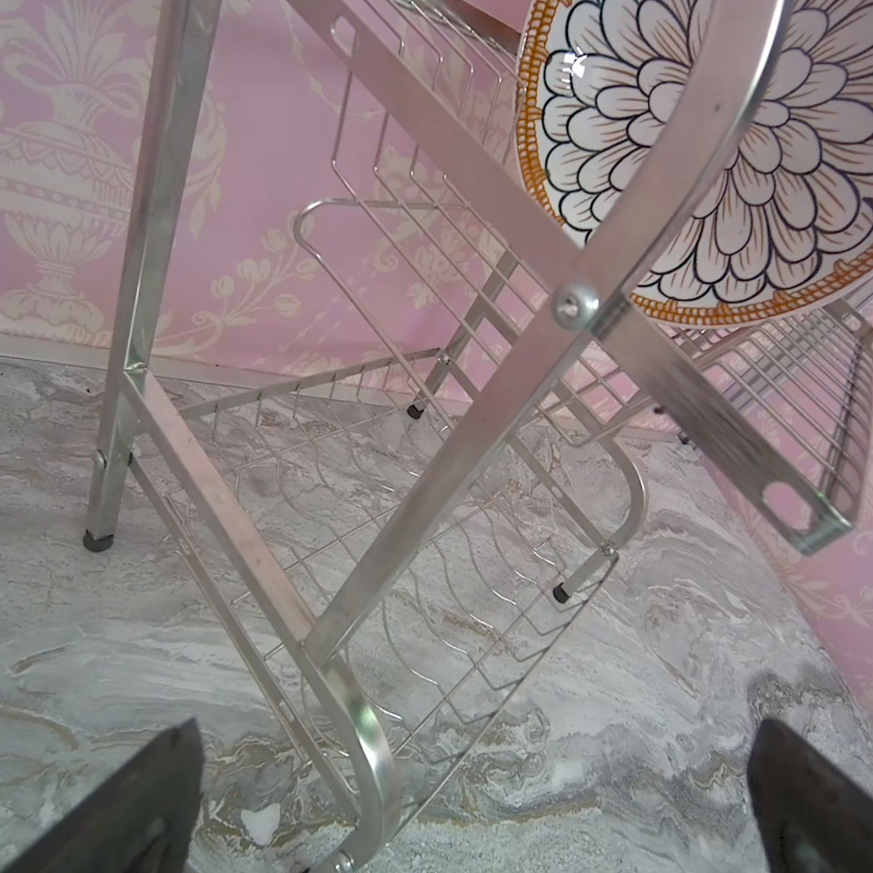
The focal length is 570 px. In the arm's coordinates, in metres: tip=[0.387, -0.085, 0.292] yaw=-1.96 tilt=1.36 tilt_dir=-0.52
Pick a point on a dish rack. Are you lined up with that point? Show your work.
Dish rack: pixel (400, 531)
Spot straight below the gripper: below the picture
Offset right in the picture ≈ -0.001 m
Offset up in the picture ≈ 0.073 m
Picture right, in the arm's axes = (cos(yaw), sin(yaw)) = (cos(-1.96), sin(-1.96)) = (-0.379, -0.925)
Picture up, in the arm's axes = (-sin(yaw), cos(yaw)) = (0.925, -0.379)
Move = offset right × picture right + offset up × picture up = -0.001 × (-0.379, -0.925) + 0.073 × (0.925, -0.379) = (0.068, -0.027) m
Goal = tip + move = (0.387, -0.085) + (0.068, -0.027) = (0.455, -0.112) m
Length of the move = √(0.068² + (-0.027)²) = 0.073 m
Lined up (within 0.02 m)? 0.073 ≥ 0.02, so no
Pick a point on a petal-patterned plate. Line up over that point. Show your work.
Petal-patterned plate: pixel (819, 199)
Spot straight below the gripper: below the picture
Offset right in the picture ≈ 0.134 m
Offset up in the picture ≈ 0.217 m
Picture right, in the arm's axes = (cos(yaw), sin(yaw)) = (cos(-1.96), sin(-1.96)) = (-0.379, -0.925)
Picture up, in the arm's axes = (-sin(yaw), cos(yaw)) = (0.925, -0.379)
Move = offset right × picture right + offset up × picture up = 0.134 × (-0.379, -0.925) + 0.217 × (0.925, -0.379) = (0.150, -0.206) m
Goal = tip + move = (0.387, -0.085) + (0.150, -0.206) = (0.537, -0.291) m
Length of the move = √(0.150² + (-0.206)²) = 0.255 m
Lined up before moving (within 0.02 m)? 0.255 ≥ 0.02, so no
